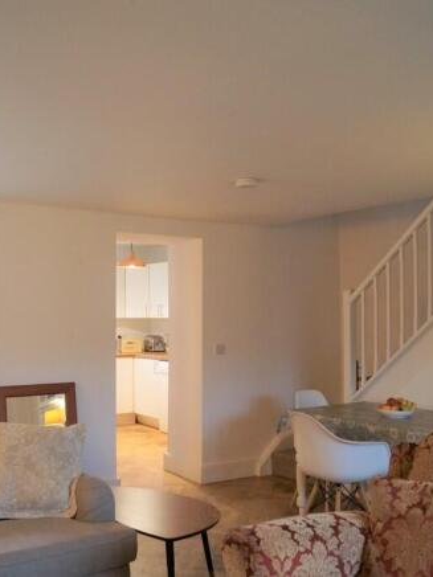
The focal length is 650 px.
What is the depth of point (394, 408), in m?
4.412
